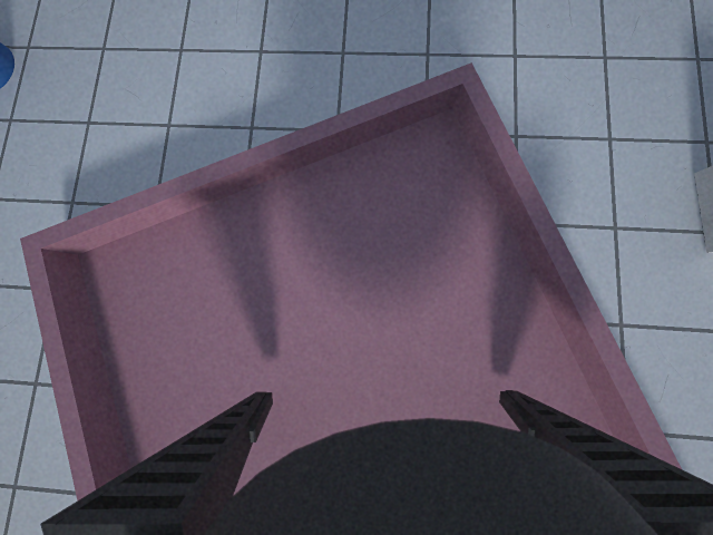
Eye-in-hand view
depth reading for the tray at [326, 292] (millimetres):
118
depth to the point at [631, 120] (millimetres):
126
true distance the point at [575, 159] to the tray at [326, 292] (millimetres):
123
